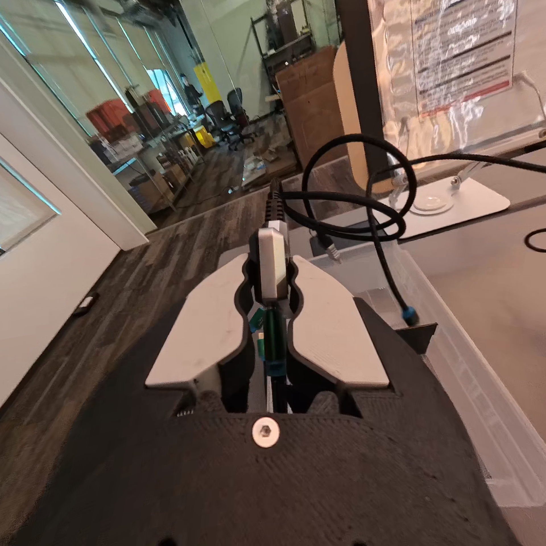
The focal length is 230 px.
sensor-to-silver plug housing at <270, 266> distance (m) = 0.11
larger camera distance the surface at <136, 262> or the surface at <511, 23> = surface at <136, 262>
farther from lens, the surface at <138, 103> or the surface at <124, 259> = surface at <138, 103>
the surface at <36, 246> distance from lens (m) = 2.20
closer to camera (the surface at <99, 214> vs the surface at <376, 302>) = surface at <376, 302>
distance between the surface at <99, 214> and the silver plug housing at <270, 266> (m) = 3.44
